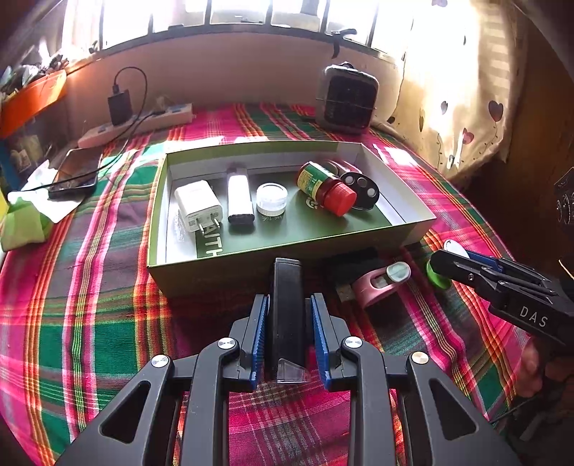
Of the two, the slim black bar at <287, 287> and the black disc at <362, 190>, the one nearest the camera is the slim black bar.
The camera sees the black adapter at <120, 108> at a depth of 27.7 centimeters.
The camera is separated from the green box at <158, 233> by 13.9 centimeters.
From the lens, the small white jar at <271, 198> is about 18.8 centimeters away.
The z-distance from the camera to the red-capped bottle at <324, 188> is 19.5 centimeters.
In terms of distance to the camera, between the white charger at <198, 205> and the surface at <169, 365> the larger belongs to the white charger at <198, 205>.
